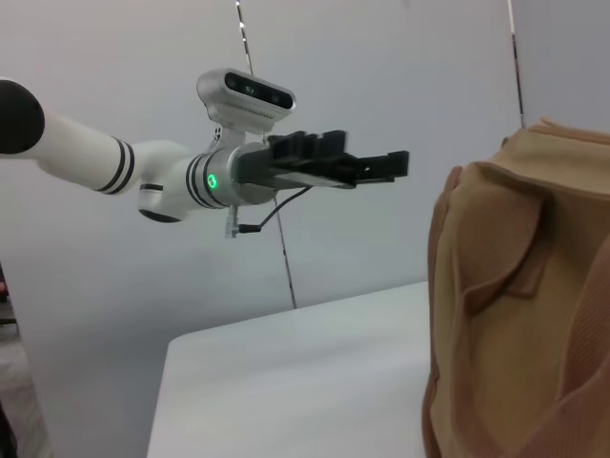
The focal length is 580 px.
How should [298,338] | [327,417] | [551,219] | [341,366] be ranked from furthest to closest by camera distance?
[298,338] > [341,366] > [327,417] > [551,219]

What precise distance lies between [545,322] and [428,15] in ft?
2.020

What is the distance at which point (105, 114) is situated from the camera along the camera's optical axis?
0.782 meters

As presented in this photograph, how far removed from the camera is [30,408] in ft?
7.921

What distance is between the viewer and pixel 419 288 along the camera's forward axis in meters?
0.856

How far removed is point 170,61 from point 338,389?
490 mm

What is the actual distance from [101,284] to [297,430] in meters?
0.433

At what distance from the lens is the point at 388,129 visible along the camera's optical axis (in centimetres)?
85.4

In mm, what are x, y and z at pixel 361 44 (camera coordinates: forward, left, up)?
(828, -72, 265)

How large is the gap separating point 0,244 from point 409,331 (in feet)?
1.833

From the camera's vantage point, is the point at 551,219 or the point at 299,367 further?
the point at 299,367

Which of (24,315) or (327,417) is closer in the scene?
(327,417)

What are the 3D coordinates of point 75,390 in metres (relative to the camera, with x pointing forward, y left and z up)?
(0.842, 0.340, -0.232)

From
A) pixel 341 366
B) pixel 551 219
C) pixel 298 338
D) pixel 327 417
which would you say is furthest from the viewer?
pixel 298 338

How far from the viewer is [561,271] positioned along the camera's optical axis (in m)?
0.341

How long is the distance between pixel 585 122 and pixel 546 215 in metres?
0.485

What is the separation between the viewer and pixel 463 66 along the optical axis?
857 millimetres

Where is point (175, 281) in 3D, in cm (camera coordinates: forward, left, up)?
(83.8, 19.6, -7.3)

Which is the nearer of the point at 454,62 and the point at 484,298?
the point at 484,298

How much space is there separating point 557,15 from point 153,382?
2.490ft

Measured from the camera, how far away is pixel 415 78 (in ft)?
2.784

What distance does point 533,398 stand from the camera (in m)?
0.331

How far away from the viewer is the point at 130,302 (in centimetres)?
83.2
